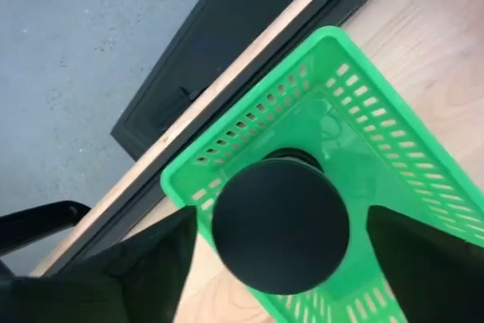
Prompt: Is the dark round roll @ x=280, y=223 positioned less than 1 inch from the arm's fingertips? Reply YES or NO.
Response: YES

